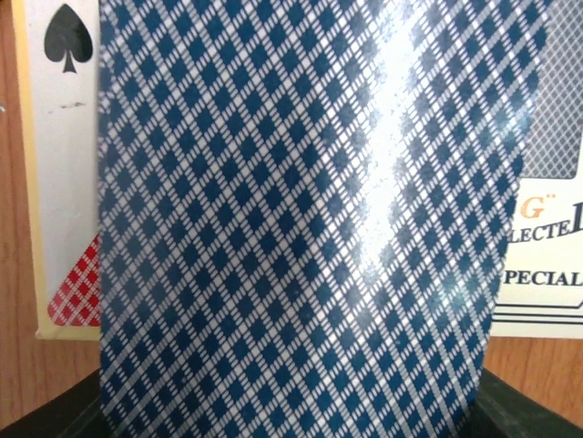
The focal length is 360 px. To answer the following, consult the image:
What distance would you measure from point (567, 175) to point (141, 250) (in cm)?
8.0

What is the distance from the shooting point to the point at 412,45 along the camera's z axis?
0.154 ft

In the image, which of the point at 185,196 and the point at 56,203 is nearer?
the point at 185,196

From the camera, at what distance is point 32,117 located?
70 millimetres

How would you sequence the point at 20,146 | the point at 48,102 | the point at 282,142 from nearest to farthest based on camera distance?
the point at 282,142 < the point at 48,102 < the point at 20,146

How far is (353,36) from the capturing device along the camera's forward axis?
4.6 cm

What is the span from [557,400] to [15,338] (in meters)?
0.152

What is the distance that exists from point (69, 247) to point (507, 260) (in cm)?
9.1

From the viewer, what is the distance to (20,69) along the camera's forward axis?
69mm

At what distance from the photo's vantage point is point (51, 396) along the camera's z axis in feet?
0.330

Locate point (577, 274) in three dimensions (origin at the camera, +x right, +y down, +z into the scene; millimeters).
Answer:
(60, 11, 73)

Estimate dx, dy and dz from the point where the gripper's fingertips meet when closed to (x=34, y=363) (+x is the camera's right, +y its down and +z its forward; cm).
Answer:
(-7.2, 0.6, 0.4)

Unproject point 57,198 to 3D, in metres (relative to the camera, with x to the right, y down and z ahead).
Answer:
(-0.047, -0.005, 0.072)

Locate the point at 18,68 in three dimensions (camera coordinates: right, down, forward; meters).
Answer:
(-0.053, -0.030, 0.069)

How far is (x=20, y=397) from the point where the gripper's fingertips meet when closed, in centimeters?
7.9

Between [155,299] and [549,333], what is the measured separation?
0.081 metres

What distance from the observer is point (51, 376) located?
0.100m

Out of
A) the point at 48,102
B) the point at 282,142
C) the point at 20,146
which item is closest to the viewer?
the point at 282,142

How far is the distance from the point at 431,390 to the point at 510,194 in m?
0.031

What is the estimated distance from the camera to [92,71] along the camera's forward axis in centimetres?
6.8

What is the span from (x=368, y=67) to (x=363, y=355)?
0.039 meters

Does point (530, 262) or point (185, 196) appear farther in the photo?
point (530, 262)

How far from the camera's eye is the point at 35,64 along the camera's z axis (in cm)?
6.8

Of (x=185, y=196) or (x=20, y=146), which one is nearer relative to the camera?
(x=185, y=196)

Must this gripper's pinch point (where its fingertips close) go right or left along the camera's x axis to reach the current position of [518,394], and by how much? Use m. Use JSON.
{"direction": "right", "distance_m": 0.037}

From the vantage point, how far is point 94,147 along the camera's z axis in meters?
0.071
